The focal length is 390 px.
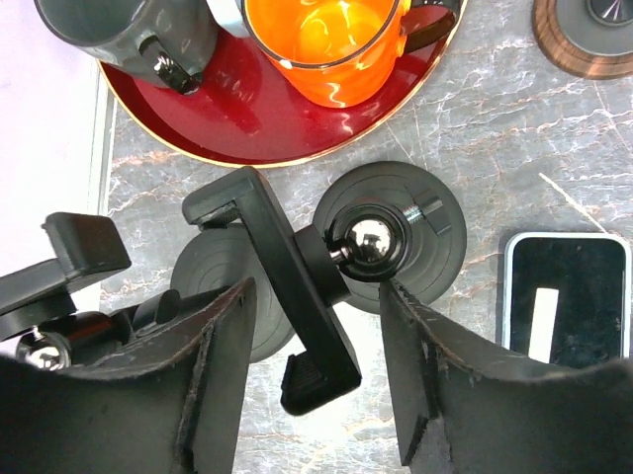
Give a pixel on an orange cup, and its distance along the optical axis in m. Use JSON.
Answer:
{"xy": [326, 39], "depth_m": 0.282}

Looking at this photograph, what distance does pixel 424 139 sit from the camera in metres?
0.285

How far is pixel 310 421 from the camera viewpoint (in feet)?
1.000

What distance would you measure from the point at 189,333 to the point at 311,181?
0.221m

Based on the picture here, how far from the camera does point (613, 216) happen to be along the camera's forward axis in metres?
0.261

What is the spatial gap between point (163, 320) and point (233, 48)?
0.781 ft

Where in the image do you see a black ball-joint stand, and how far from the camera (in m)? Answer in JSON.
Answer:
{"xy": [391, 237], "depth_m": 0.122}

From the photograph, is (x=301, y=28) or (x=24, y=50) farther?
(x=24, y=50)

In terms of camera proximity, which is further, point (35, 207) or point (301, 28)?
point (35, 207)

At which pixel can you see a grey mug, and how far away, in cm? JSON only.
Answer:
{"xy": [119, 30], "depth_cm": 25.7}

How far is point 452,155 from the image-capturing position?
11.06 inches

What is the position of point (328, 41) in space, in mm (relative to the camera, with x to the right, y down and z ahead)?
(5, -144, 282)

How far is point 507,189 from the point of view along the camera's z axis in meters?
0.274

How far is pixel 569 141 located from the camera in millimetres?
265

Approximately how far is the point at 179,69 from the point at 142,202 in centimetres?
13.4

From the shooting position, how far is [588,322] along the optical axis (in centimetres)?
25.4

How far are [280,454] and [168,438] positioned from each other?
27.7cm

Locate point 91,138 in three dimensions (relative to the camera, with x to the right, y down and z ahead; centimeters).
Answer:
(-20.9, -9.1, 34.8)

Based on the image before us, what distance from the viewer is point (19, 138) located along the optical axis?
331 mm

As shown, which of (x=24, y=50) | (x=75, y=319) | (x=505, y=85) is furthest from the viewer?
(x=24, y=50)

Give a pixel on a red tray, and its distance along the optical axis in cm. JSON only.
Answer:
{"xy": [247, 128], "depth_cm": 30.7}
